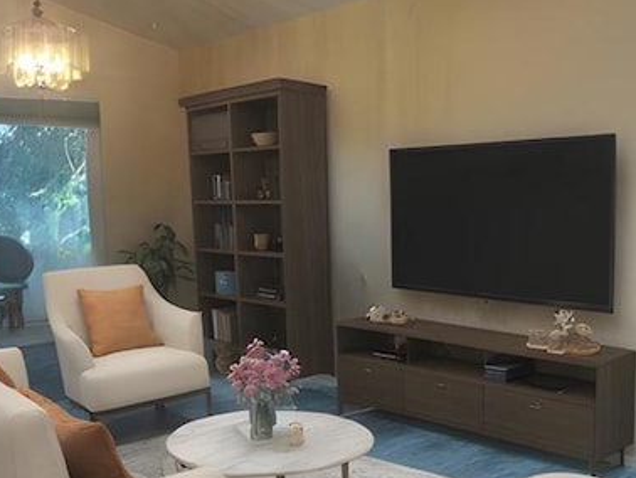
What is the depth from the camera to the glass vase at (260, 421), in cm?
348.4
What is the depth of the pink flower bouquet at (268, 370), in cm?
343.8
